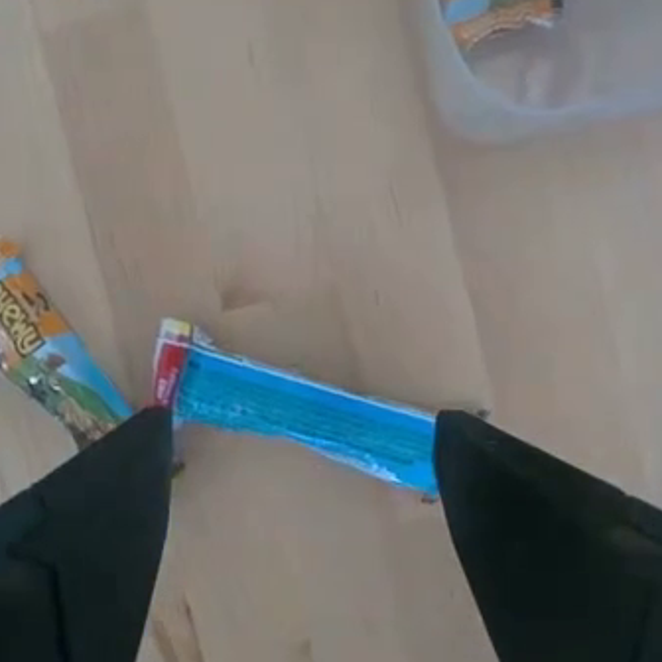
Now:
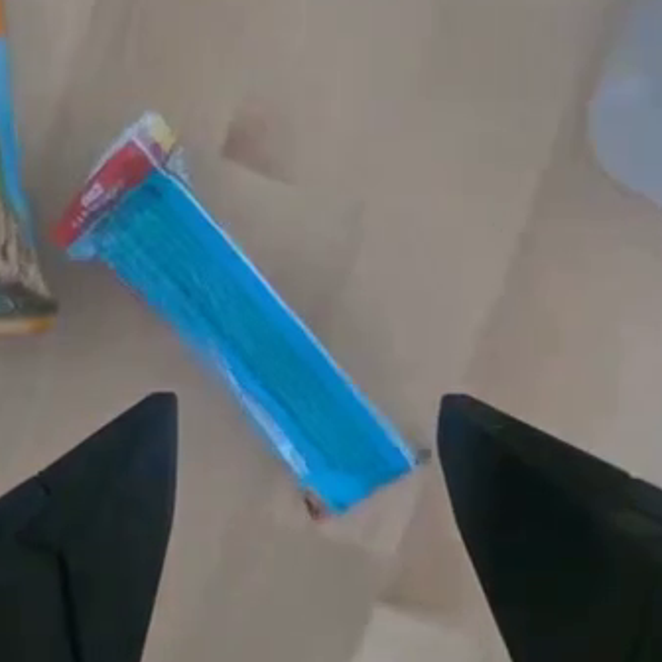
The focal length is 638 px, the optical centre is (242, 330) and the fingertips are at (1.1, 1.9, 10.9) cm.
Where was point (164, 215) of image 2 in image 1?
[206, 376]
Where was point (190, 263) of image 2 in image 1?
[235, 394]
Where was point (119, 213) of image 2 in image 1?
[182, 389]
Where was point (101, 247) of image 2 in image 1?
[183, 415]
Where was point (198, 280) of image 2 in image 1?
[245, 401]
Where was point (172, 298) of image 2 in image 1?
[239, 420]
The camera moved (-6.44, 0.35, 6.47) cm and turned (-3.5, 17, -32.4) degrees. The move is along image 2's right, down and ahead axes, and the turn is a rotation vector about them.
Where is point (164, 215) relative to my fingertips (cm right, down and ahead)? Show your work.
Same point in image 1: (206, 376)
Lens distortion: small
With the camera's turn undone = (206, 376) rotated by (3.5, -17, 32.4) degrees = (8, 258)
Parallax in x = 8 − 164 = -156 px
Pixels from centre = 8 − 242 = -234 px
Depth = (focal length × move right − pixels from centre × move ahead) ÷ parallax = (638 × (-6.44) − (-234) × 6.47) ÷ (-156) = (-4108.72 − (-1513.98)) ÷ (-156) = -2594.74 ÷ (-156) = 16.6 cm
Right of the camera = (x − centre x) × depth ÷ focal length = (164 − 242) × 16.6 ÷ 638 = -2.0 cm
Down from the camera = (y − centre y) × depth ÷ focal length = (215 − 330) × 16.6 ÷ 638 = -3.0 cm
Offset = (right, down, depth) − fingertips = (-2.0, -3.0, 16.6) − (1.1, 1.9, 10.9) = (-3.1, -4.9, 5.7) cm
Is that point where the fingertips would close? no
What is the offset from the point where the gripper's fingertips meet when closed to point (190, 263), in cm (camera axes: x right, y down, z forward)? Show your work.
Same point in image 1: (235, 394)
Lens distortion: small
With the camera's turn undone = (235, 394) rotated by (3.5, -17, 32.4) degrees = (25, 290)
Parallax in x = 25 − 190 = -165 px
Pixels from centre = 25 − 242 = -217 px
Depth = (focal length × move right − pixels from centre × move ahead) ÷ parallax = (638 × (-6.44) − (-217) × 6.47) ÷ (-165) = (-4108.72 − (-1403.99)) ÷ (-165) = -2704.73 ÷ (-165) = 16.4 cm
Right of the camera = (x − centre x) × depth ÷ focal length = (190 − 242) × 16.4 ÷ 638 = -1.3 cm
Down from the camera = (y − centre y) × depth ÷ focal length = (263 − 330) × 16.4 ÷ 638 = -1.7 cm
Offset = (right, down, depth) − fingertips = (-1.3, -1.7, 16.4) − (1.1, 1.9, 10.9) = (-2.4, -3.6, 5.5) cm
Is that point where the fingertips would close? no
